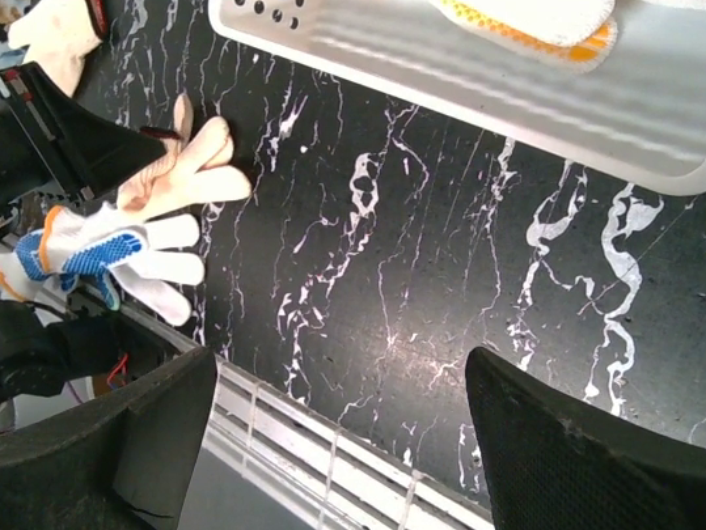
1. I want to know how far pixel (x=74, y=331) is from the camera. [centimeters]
50.5
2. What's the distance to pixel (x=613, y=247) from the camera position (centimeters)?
27.3
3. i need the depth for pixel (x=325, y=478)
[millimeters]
402
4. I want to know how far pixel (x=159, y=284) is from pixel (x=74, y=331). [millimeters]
100
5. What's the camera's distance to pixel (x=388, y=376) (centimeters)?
36.0
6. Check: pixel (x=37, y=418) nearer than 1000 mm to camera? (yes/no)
yes
